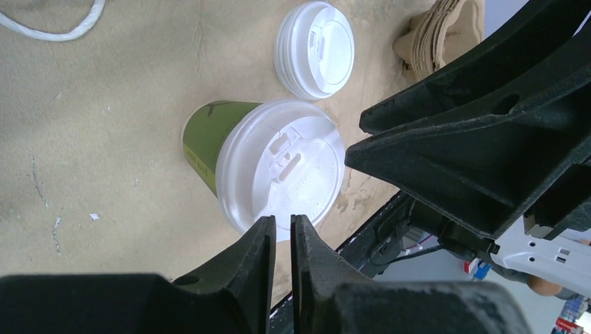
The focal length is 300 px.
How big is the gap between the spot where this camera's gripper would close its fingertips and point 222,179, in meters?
0.038

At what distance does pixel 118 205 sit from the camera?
0.230 meters

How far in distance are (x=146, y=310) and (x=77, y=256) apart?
24.7 centimetres

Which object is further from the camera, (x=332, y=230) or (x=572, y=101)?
(x=332, y=230)

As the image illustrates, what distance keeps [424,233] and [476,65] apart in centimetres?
45.5

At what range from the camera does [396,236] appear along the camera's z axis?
0.505 metres

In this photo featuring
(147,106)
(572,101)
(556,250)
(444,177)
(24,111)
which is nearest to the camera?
(572,101)

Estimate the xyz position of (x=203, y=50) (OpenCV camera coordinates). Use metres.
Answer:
(-0.076, -0.095, 0.236)

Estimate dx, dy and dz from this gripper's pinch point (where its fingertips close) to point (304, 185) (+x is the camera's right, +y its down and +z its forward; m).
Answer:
(0.011, -0.015, 0.034)

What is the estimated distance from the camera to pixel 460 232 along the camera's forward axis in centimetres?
43.1

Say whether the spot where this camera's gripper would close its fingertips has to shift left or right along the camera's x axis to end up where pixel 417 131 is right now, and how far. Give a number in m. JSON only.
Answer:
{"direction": "right", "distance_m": 0.058}

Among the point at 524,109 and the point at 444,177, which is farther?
the point at 444,177

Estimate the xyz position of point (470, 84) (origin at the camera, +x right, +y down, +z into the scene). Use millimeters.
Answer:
(82, -41, 143)

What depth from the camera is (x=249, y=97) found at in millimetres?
273

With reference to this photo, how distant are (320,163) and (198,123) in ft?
0.329

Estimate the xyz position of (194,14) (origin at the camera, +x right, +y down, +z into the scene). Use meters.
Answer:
(-0.079, -0.117, 0.224)

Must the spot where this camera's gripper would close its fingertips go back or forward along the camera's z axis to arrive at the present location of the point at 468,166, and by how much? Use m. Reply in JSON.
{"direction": "back", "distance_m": 0.018}

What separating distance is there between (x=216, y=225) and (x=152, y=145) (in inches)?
3.94

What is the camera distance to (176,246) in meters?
0.272

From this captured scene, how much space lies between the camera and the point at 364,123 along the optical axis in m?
0.179

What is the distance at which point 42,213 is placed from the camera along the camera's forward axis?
20.1cm

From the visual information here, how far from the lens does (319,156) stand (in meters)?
0.183

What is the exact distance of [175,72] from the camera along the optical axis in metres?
0.228

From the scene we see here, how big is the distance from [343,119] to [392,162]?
0.221 m

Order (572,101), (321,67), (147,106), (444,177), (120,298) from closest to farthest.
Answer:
(120,298) < (572,101) < (444,177) < (147,106) < (321,67)

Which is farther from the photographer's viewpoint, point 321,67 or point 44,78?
point 321,67

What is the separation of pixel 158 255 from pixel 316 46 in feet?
0.760
